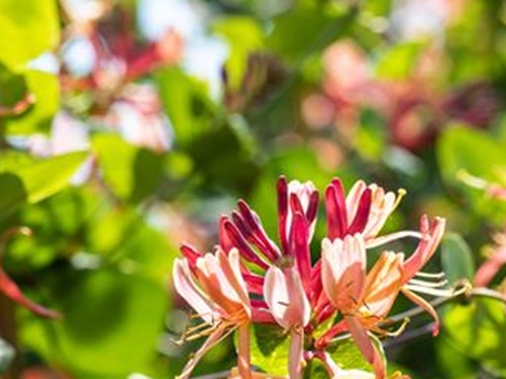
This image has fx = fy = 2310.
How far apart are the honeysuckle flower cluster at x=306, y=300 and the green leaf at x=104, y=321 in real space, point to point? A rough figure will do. about 21 cm
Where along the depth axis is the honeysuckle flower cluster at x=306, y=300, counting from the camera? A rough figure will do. about 54 cm
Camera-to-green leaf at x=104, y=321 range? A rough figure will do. about 75 cm
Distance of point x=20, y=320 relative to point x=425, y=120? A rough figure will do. about 30 cm
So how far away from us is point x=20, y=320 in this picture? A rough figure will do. about 75 cm
